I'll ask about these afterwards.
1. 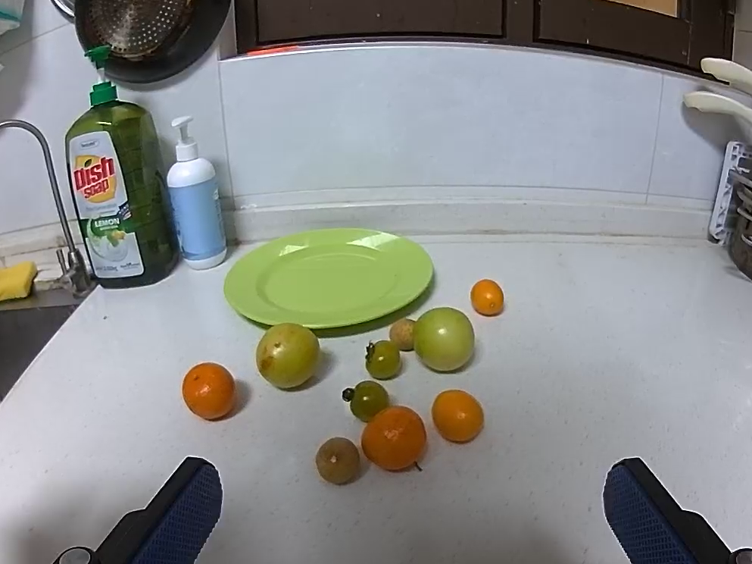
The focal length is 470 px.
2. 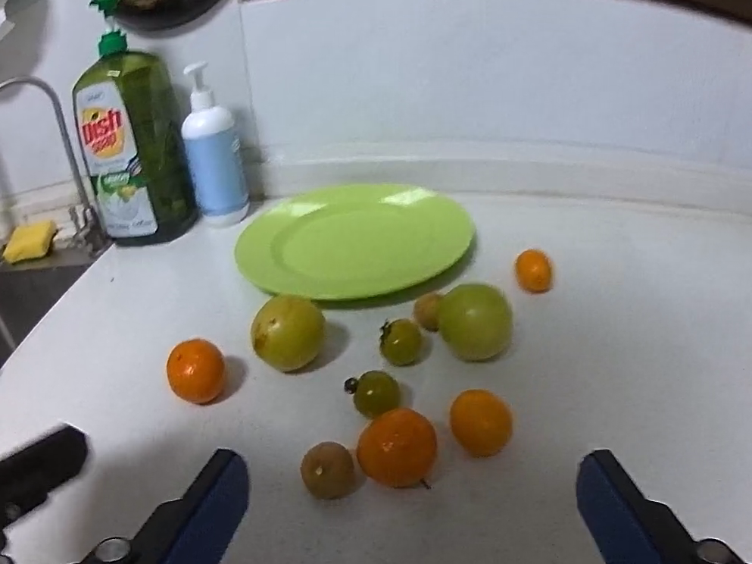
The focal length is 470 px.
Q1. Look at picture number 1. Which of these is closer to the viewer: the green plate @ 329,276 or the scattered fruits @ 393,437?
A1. the scattered fruits

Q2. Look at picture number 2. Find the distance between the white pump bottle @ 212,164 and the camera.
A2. 44.3 cm

